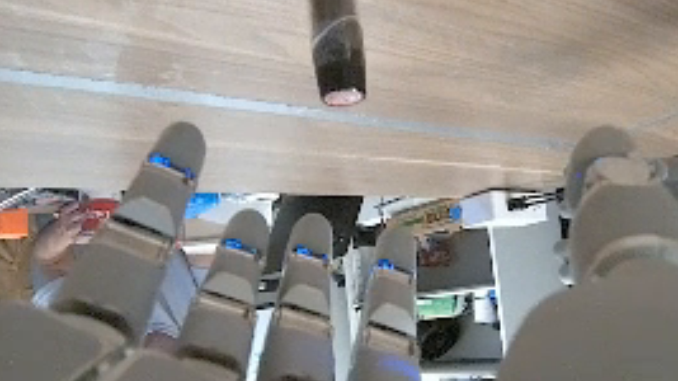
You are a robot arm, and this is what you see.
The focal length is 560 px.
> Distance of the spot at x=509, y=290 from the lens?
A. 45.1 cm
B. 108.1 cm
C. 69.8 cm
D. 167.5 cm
D. 167.5 cm
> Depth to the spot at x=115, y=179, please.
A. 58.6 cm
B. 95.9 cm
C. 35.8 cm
A. 58.6 cm
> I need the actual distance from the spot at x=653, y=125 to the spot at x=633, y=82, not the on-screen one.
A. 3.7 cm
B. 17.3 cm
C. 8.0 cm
B. 17.3 cm
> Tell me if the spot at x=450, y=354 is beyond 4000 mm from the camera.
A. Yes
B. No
B. No
